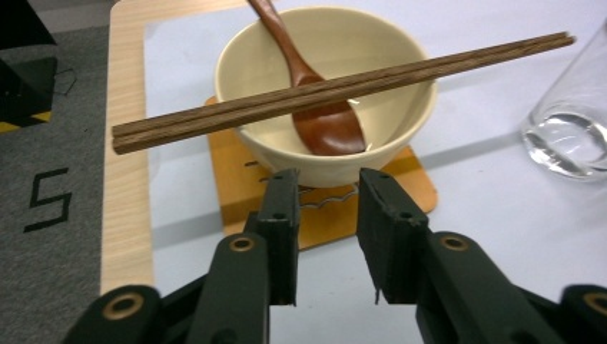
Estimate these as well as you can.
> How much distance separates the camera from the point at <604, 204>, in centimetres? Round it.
20 cm
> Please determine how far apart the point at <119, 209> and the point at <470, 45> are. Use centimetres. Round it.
33 cm
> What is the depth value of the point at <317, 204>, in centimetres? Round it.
20 cm
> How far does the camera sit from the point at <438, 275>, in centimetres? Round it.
6 cm
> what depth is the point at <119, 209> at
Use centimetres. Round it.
23 cm
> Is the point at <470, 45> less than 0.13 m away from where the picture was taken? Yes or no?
No
